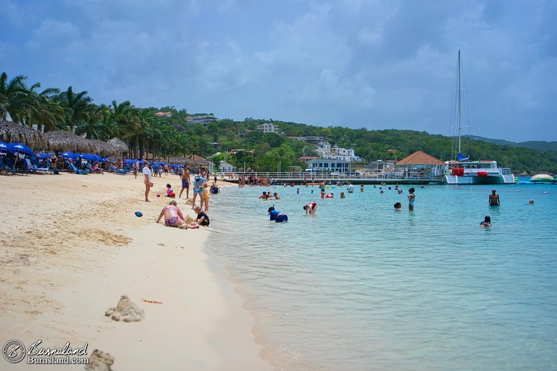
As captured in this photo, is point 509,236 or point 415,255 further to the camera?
point 509,236

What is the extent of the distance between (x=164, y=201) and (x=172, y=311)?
52.6ft

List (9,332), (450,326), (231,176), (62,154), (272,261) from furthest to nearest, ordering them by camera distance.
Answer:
(231,176) > (62,154) > (272,261) > (450,326) > (9,332)

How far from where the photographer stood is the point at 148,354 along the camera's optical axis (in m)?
4.25

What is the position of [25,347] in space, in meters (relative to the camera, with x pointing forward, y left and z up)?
(3.75, 1.98, -1.27)

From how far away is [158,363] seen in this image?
413cm

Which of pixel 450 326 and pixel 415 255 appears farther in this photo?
pixel 415 255

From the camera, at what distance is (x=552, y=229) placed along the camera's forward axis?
1817cm

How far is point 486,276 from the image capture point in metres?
9.08

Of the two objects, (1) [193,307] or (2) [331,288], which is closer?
(1) [193,307]

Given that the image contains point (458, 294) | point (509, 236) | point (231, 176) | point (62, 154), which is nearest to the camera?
point (458, 294)

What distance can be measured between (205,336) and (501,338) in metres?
3.48

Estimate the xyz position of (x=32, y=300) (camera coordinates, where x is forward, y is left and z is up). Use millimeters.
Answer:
(4766, 2448, -1149)

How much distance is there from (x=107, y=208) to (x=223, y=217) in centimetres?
576

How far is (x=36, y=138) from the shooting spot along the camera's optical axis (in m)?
28.3

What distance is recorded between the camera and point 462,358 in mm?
5055

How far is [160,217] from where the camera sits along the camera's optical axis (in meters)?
13.3

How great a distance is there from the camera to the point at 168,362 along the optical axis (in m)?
4.19

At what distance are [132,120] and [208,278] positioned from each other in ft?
181

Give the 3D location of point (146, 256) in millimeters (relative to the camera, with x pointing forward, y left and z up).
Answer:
(8578, 2356, -1269)

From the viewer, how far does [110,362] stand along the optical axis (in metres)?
3.74

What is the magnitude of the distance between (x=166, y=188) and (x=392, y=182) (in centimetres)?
4942

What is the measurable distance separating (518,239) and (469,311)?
9.53 m
